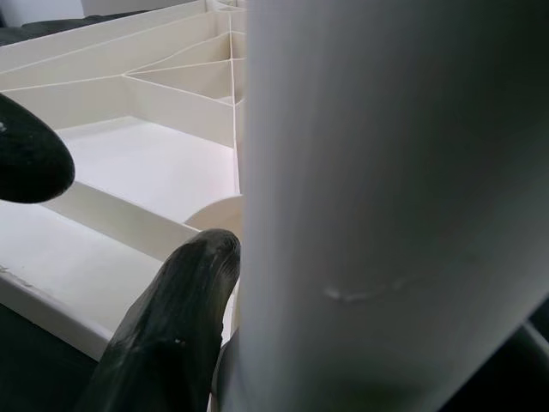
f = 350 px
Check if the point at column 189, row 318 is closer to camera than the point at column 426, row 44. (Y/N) N.
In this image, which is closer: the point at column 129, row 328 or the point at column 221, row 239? point at column 129, row 328
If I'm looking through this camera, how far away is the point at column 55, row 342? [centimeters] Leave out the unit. 12.6
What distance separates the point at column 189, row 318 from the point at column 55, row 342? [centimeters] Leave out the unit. 9.7
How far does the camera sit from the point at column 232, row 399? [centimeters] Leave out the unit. 6.9
